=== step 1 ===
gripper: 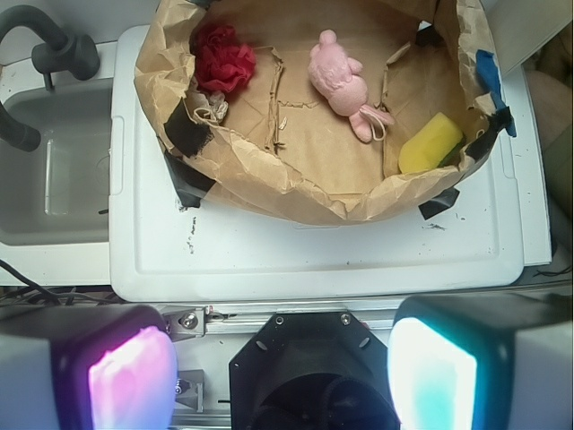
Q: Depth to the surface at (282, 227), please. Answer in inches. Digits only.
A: 11.1
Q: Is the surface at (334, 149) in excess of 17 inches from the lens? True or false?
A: false
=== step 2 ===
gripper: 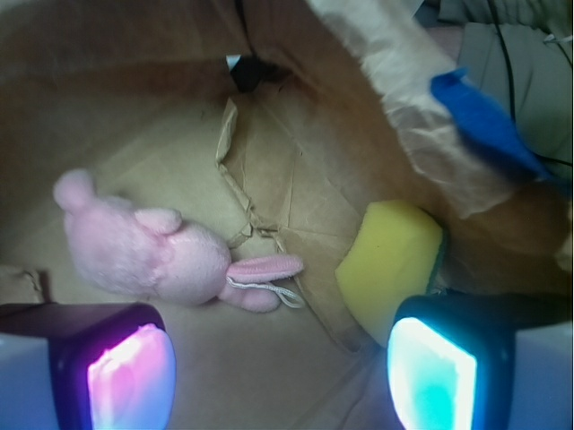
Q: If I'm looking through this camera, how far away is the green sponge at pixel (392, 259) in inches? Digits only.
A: 4.7
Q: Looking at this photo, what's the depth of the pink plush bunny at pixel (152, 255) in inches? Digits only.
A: 4.3
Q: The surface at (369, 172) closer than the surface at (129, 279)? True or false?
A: false
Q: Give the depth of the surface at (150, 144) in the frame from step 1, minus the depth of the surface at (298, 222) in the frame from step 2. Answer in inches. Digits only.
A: 5.3
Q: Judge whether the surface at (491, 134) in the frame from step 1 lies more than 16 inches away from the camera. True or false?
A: false
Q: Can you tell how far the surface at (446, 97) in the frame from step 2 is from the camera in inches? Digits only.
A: 2.7
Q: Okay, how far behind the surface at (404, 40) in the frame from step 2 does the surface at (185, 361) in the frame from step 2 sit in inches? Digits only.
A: 2.8
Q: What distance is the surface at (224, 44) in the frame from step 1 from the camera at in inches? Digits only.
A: 10.5
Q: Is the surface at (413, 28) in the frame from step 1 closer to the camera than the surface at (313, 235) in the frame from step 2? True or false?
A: false
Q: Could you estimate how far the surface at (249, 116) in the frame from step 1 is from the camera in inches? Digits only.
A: 11.5
